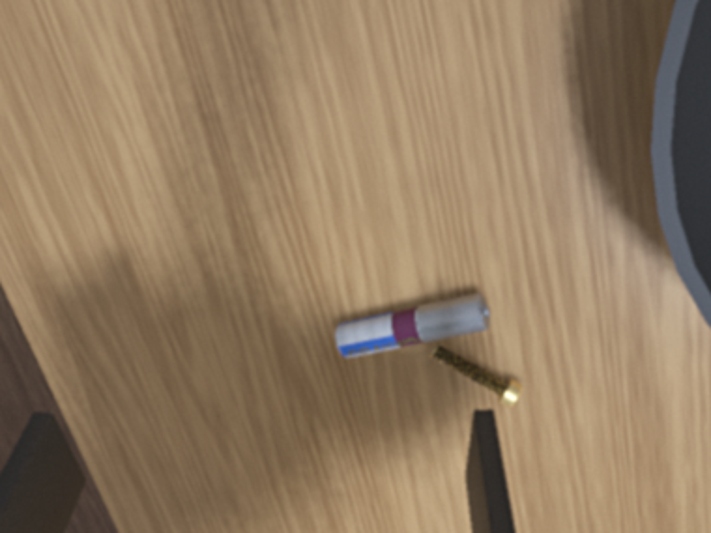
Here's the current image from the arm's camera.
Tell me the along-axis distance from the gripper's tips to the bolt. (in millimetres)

Approx. 40 mm.

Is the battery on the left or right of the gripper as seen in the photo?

Right.

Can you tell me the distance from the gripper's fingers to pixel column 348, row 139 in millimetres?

Approx. 83 mm.

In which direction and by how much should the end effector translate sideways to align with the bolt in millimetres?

Right 52 mm.

